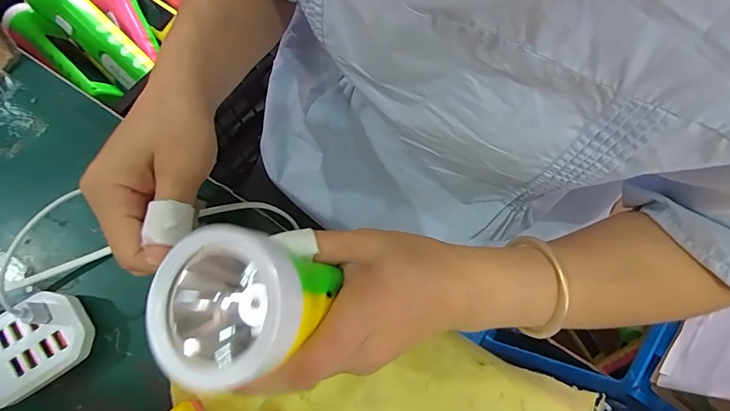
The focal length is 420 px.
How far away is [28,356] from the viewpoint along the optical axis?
25.8cm

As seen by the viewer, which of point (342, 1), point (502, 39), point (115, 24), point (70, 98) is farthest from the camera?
point (115, 24)

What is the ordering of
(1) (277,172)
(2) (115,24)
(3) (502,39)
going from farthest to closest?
(2) (115,24) → (1) (277,172) → (3) (502,39)

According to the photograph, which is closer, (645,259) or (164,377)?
(645,259)

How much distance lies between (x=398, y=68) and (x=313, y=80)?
216 mm

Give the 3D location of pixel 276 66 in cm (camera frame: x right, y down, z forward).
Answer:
(-9.0, -14.2, 43.3)

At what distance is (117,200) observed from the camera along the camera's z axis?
0.21 meters

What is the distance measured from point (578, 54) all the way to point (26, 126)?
385 millimetres

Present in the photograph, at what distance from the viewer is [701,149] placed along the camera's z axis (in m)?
0.18

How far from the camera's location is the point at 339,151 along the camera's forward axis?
16.35 inches

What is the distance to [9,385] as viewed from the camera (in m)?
0.25

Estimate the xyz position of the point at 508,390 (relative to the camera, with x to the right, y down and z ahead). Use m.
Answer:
(0.100, 0.128, 0.284)

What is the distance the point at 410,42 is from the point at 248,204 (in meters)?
0.17

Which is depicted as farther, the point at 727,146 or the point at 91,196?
the point at 91,196

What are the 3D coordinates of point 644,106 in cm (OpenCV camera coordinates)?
(12.2, -4.3, 18.2)

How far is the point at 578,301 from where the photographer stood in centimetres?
23.4

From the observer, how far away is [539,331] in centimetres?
24.3

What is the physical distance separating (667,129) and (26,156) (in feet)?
1.36

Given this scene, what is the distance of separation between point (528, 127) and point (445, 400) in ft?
0.61

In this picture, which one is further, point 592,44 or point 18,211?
point 18,211

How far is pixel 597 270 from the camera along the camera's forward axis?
239mm

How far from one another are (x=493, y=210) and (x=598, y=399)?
16.7 cm

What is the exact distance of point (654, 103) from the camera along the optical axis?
0.18 meters
